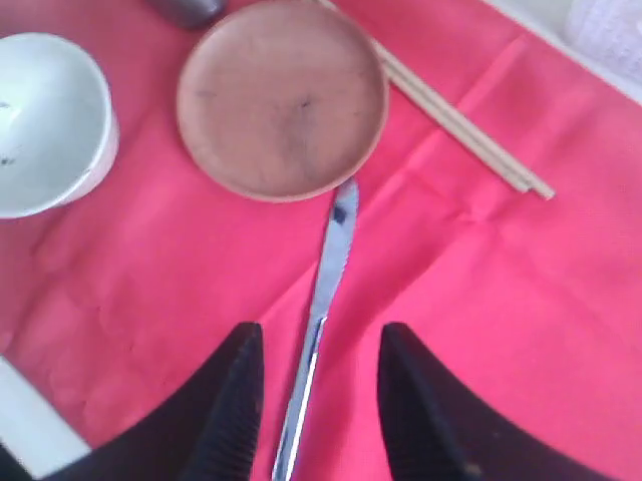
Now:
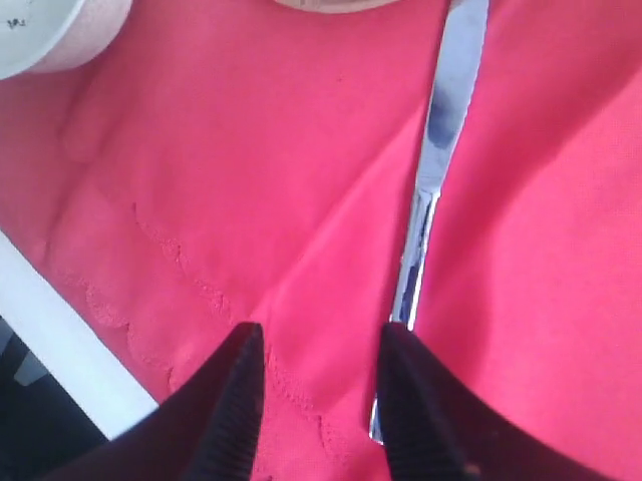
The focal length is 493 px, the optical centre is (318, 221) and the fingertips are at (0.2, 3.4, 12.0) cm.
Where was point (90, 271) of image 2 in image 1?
[53, 358]
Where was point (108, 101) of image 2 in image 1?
[82, 232]
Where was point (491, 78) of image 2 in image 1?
[357, 251]
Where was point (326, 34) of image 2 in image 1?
[254, 212]
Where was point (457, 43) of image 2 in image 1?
[338, 228]
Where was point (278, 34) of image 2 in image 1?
[221, 205]
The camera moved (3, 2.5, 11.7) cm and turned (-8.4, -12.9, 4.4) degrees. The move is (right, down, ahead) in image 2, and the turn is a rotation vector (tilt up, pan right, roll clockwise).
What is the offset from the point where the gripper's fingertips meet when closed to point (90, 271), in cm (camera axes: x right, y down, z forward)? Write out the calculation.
Match in image 1: (53, 358)
Lens distortion: small
Corrected for the turn = (53, 358) rotated by (8.4, 12.9, -4.4) degrees = (195, 288)
Parallax in x = 195 - 90 = 105 px
Pixels from centre = 195 - 318 = -123 px
Depth = (focal length * move right - pixels from centre * move ahead) / parallax = (493 * 3 - (-123) * 11.7) / 105 = (1479 - (-1439.1)) / 105 = 2918.1 / 105 = 27.8 cm
Right of the camera ≈ -12.7 cm
Down from the camera ≈ 2.8 cm
From the fingertips = (right, down, depth) - fingertips = (-12.7, 2.8, 27.8) - (0.2, 3.4, 12.0) = (-12.9, -0.6, 15.8) cm
Is that point where the fingertips would close? no
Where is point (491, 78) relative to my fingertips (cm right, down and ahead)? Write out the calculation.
Match in image 1: (357, 251)
Lens distortion: small
Corrected for the turn = (357, 251) rotated by (8.4, 12.9, -4.4) degrees = (473, 170)
Parallax in y = 170 - 78 = 92 px
Pixels from centre = 170 - 221 = -51 px
Depth = (focal length * move down - pixels from centre * move ahead) / parallax = (493 * 2.5 - (-51) * 11.7) / 92 = (1232.5 - (-596.7)) / 92 = 1829.2 / 92 = 19.9 cm
Right of the camera = (x - centre x) * depth / focal length = (491 - 318) * 19.9 / 493 = 7.0 cm
Down from the camera = (y - centre y) * depth / focal length = (78 - 221) * 19.9 / 493 = -5.8 cm
From the fingertips = (right, down, depth) - fingertips = (7.0, -5.8, 19.9) - (0.2, 3.4, 12.0) = (6.8, -9.2, 7.9) cm
Is that point where the fingertips would close? no
